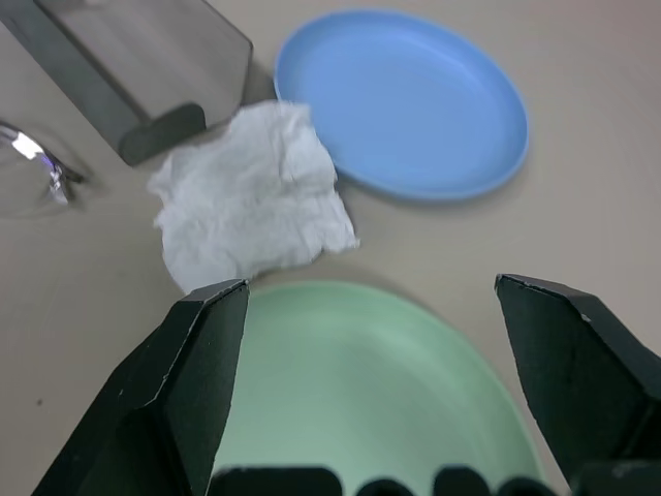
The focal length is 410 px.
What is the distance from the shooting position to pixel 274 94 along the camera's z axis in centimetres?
28.7

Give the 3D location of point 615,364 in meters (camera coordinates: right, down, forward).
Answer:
(0.046, 0.018, 0.064)

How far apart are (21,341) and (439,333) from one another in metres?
0.206

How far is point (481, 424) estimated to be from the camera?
0.205 m

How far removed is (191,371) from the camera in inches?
2.62

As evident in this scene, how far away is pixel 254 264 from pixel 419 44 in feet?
0.827

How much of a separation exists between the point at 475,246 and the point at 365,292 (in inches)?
3.58

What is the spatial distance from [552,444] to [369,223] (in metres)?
0.183

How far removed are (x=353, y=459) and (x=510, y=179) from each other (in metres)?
0.220

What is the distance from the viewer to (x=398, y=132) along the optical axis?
0.971 ft

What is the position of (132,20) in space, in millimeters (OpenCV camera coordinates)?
(-142, -170, 299)

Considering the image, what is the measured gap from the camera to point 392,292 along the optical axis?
0.766 ft

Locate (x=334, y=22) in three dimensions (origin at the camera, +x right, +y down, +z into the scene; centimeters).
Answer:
(0.9, -18.2, 32.4)

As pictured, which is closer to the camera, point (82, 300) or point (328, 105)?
point (82, 300)

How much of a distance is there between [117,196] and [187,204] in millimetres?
41

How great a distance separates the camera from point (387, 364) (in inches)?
8.38

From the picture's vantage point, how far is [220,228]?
23.0 centimetres

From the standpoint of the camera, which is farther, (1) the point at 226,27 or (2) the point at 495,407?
(1) the point at 226,27

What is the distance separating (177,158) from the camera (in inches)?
9.20

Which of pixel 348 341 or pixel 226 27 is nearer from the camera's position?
pixel 348 341

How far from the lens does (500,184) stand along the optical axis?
27.2 centimetres
